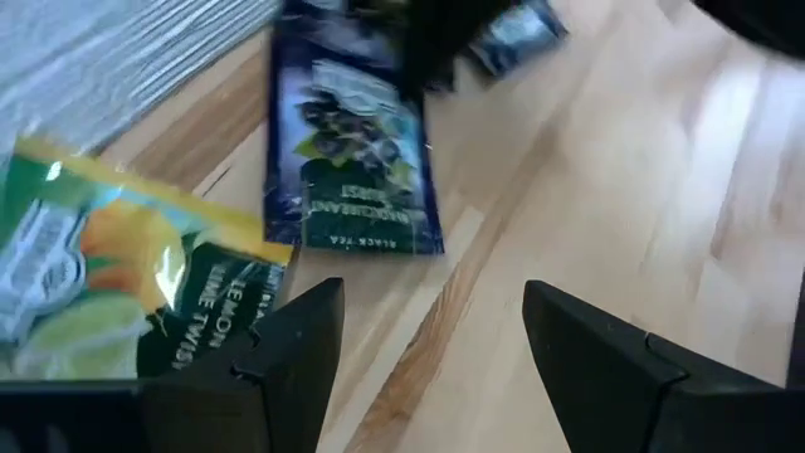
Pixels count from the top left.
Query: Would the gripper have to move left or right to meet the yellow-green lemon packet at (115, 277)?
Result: I'm going with left.
